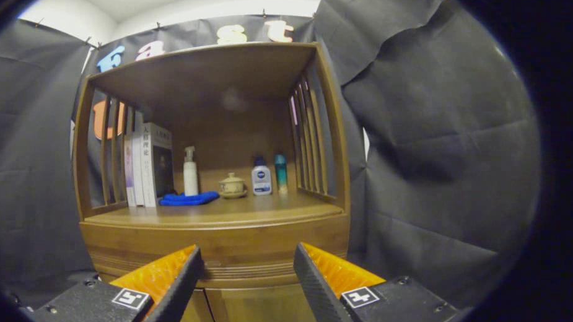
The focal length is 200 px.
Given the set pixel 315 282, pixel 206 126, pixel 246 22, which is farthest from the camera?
pixel 246 22

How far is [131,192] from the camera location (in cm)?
43.3

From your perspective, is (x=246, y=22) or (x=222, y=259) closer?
(x=222, y=259)

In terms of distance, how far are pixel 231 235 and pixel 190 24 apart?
1.264m

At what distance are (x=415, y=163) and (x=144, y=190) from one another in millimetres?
901

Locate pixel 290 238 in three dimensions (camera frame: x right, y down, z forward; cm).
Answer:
(1.2, 14.6, 30.7)

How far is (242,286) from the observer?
27.5 centimetres

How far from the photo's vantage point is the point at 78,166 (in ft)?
0.821

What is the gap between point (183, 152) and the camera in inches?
23.70

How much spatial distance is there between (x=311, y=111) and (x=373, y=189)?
576 millimetres

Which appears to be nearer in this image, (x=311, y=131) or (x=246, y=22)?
(x=311, y=131)

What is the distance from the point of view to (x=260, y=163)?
623 mm

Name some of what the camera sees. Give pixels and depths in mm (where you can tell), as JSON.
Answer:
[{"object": "countertop", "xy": [243, 207]}, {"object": "drawer", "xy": [246, 248], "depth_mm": 291}, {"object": "white pump bottle", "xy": [189, 171], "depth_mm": 562}, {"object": "slim teal bottle", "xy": [281, 172], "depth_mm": 644}, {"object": "wooden cabinet", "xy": [212, 233], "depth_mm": 283}, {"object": "blue cloth", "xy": [189, 200], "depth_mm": 472}]

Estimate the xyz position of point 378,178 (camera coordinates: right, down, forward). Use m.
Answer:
(0.419, 0.081, 0.826)

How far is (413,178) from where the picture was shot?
65.2cm

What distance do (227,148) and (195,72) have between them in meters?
0.317

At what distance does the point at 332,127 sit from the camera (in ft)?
1.197

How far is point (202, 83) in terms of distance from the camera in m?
0.454
